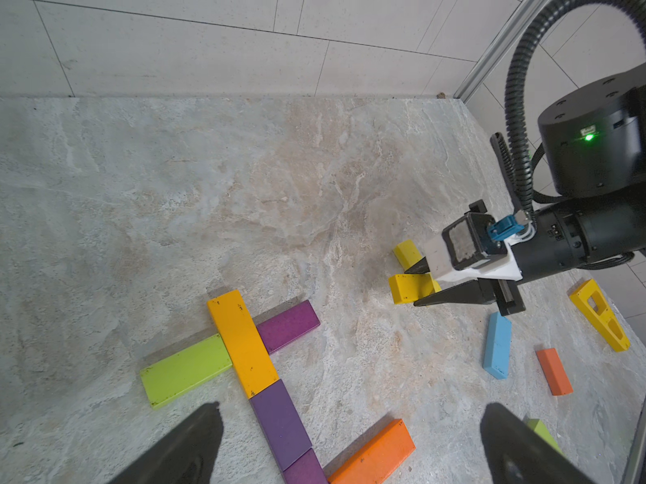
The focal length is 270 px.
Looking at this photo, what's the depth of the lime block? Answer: about 218 mm
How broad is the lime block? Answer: about 30 mm
